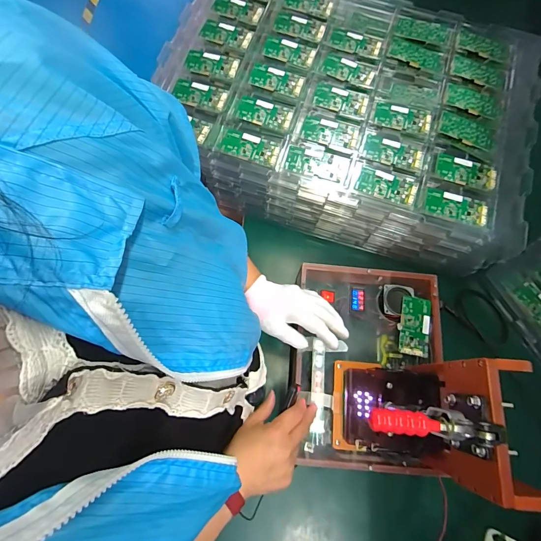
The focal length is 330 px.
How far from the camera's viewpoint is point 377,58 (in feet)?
1.960

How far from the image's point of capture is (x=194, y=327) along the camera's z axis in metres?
0.242

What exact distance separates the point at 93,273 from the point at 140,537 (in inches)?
6.64

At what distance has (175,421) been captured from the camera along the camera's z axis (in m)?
0.232

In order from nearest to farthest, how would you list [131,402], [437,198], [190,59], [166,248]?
[131,402], [166,248], [437,198], [190,59]

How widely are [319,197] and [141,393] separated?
415mm

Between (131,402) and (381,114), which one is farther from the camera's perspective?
(381,114)

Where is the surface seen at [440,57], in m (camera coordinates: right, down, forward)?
(0.308, -0.386, 0.601)

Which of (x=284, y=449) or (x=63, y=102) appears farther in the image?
(x=284, y=449)

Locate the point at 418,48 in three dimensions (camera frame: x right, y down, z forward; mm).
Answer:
(270, -406, 606)

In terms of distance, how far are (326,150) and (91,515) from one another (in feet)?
1.737

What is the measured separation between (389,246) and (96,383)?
1.772 feet

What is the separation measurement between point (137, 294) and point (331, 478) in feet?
1.813

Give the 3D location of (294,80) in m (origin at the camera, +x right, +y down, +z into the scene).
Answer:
(0.042, -0.335, 0.585)

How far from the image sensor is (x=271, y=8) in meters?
0.630

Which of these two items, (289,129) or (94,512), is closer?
(94,512)

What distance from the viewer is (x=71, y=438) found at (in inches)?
7.54

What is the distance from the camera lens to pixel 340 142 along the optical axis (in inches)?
21.63

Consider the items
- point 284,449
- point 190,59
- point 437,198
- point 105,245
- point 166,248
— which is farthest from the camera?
point 190,59

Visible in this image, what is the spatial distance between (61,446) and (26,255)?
0.112 metres

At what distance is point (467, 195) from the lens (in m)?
0.524

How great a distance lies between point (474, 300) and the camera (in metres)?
0.641

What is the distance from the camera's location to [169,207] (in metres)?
0.234
